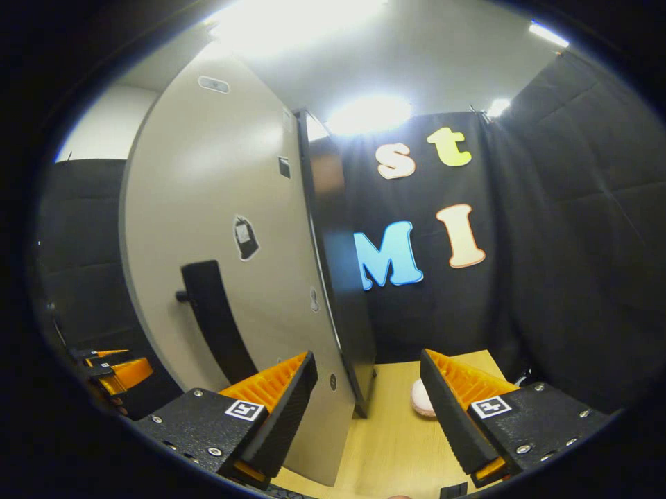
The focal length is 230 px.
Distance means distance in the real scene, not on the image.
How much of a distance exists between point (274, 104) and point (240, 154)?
0.667 feet

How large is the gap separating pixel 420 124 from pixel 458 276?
966mm

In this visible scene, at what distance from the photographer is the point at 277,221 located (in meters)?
0.303

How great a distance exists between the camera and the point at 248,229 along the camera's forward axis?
9.25 inches

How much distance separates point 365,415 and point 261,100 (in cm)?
87.5

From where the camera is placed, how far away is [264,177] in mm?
285

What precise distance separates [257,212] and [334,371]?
0.351 metres

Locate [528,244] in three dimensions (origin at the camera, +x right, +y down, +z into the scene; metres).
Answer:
(0.750, -0.026, 0.604)

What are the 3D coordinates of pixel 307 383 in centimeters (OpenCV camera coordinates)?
(-2.0, 9.9, 11.9)

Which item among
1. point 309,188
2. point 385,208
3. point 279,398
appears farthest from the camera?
point 385,208

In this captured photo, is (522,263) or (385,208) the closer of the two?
(522,263)

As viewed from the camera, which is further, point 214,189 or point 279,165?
point 279,165

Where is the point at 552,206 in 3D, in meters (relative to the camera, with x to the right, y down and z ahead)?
(0.766, -0.189, 0.474)

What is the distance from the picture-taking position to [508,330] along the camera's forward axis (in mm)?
673

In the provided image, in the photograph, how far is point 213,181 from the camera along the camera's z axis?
18.4 cm

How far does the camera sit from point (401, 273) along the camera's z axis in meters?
0.870

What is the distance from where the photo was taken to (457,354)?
0.742 metres

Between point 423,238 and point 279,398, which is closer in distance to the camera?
point 279,398

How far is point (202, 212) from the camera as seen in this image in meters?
0.168

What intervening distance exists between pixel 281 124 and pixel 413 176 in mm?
777

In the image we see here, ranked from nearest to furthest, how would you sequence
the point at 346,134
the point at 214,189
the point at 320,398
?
the point at 214,189 < the point at 320,398 < the point at 346,134

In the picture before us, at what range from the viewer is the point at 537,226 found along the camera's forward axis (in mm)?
562

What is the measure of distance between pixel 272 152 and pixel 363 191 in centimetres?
75.8
